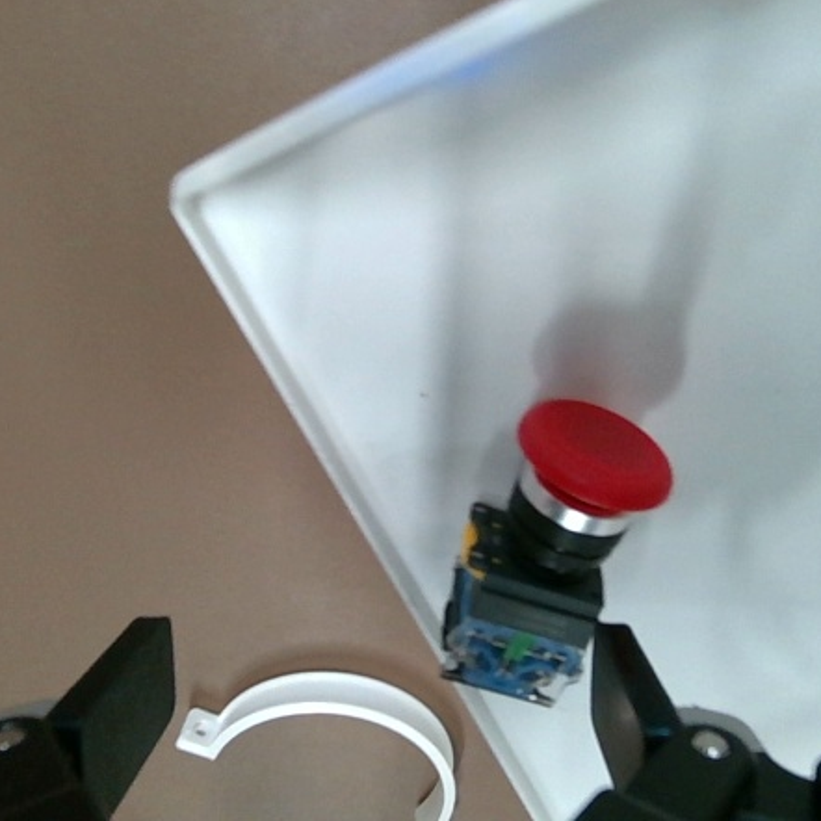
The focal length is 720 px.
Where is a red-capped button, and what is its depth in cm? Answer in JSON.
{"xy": [599, 463], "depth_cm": 16.7}
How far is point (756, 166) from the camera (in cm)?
16.4
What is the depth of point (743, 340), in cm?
18.2
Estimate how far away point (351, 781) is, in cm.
47.2
